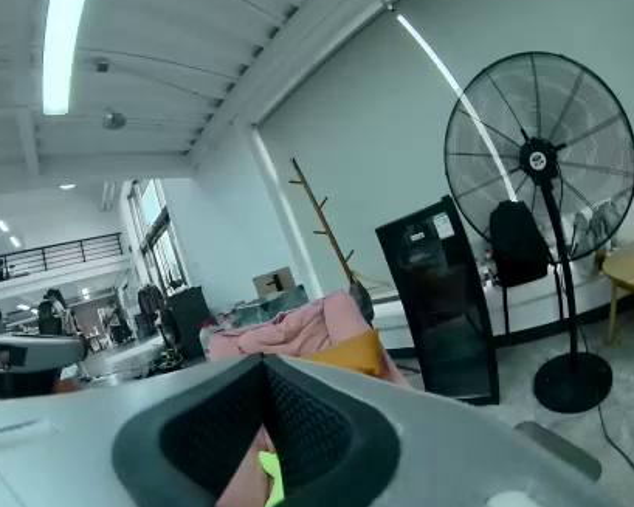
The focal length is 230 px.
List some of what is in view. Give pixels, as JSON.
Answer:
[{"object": "ceiling strip light", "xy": [70, 6]}]

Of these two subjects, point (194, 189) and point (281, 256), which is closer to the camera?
point (281, 256)

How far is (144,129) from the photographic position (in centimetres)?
185.1

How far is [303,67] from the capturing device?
176.2 cm

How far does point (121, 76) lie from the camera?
1.134 meters

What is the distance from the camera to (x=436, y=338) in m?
1.122

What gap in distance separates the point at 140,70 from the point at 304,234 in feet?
6.888

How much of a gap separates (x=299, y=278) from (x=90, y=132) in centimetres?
255.5

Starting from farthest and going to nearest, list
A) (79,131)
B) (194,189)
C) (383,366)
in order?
(194,189) → (79,131) → (383,366)

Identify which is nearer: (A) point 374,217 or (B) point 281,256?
(A) point 374,217

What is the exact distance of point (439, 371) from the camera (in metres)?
1.134

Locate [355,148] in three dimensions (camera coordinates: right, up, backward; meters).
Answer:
(0.340, 0.856, -1.836)

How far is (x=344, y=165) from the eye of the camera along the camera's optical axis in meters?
1.920

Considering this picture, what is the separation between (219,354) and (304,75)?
2320mm

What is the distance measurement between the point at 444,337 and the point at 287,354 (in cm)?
77.0

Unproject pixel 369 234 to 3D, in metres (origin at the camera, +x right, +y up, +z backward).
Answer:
(0.436, 0.151, -1.946)

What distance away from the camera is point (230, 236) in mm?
2635

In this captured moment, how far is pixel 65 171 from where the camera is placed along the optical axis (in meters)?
1.435
